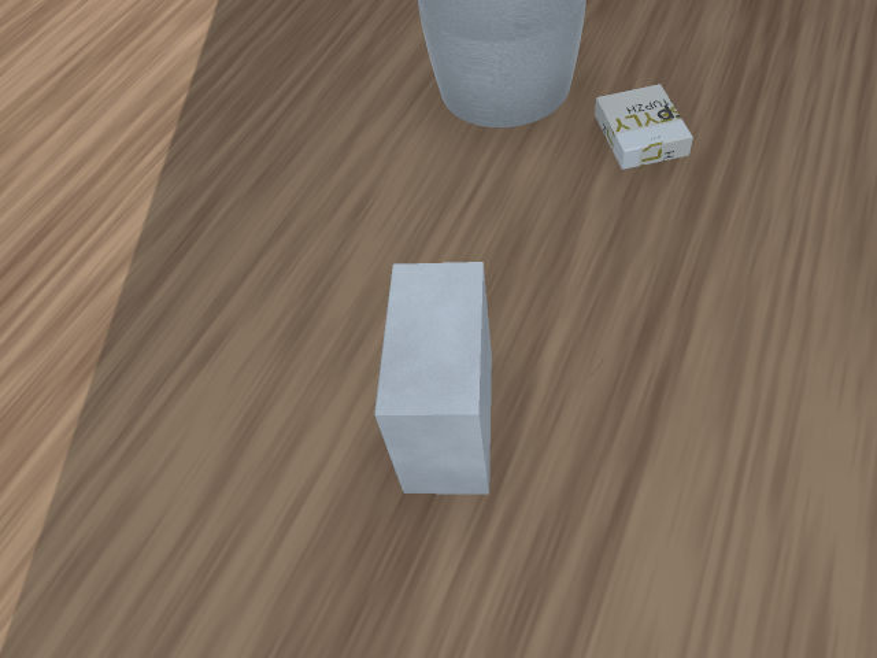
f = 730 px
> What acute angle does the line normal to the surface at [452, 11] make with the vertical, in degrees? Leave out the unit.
84
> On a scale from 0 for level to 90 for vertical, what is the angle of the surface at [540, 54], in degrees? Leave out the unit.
86
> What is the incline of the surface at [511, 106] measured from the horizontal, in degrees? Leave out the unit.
82
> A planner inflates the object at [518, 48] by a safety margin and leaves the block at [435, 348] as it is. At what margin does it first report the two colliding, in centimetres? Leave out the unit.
17.3
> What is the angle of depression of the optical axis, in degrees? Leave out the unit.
54
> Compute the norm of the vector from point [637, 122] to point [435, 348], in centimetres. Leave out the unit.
23.9
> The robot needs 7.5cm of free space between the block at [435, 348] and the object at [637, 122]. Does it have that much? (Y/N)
Y
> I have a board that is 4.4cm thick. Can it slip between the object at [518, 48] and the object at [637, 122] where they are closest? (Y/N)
N
